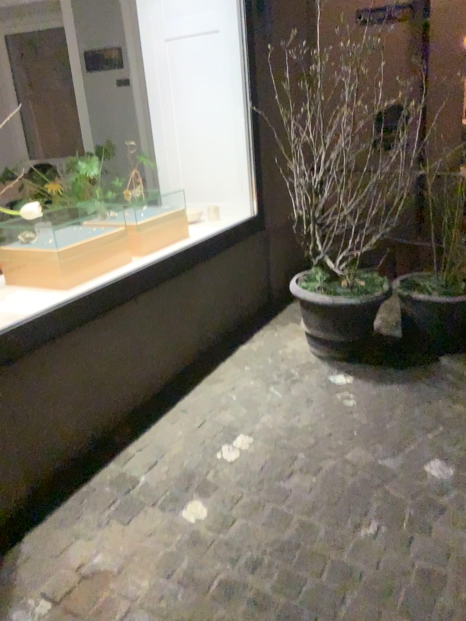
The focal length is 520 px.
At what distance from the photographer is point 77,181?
337cm

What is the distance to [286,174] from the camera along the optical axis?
11.8 feet

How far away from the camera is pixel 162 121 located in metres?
3.69

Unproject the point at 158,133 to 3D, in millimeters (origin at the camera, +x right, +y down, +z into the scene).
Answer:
(-534, -1225, 3727)

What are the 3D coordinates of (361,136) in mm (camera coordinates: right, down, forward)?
(642, -831, 2564)

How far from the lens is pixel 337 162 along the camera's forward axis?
2.78 m

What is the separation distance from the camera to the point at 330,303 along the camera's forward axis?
267 cm

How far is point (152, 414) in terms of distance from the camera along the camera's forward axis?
2516 millimetres

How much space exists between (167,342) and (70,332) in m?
0.72

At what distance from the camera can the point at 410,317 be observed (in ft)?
9.60

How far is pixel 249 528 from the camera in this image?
1783 millimetres

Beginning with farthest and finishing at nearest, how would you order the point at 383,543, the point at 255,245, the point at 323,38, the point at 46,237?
the point at 255,245 > the point at 323,38 > the point at 46,237 > the point at 383,543

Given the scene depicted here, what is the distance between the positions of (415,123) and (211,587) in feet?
7.62

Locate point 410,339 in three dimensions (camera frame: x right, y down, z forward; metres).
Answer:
(1.02, 0.21, 2.96)

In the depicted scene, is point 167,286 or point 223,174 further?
point 223,174

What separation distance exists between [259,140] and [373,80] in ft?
4.77

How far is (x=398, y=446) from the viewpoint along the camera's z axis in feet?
7.25

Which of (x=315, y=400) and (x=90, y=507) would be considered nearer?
(x=90, y=507)

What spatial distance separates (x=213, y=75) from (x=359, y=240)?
1471mm

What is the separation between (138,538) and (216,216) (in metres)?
2.35

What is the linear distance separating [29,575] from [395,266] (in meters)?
2.83

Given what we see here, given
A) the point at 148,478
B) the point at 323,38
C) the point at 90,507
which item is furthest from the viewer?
the point at 323,38
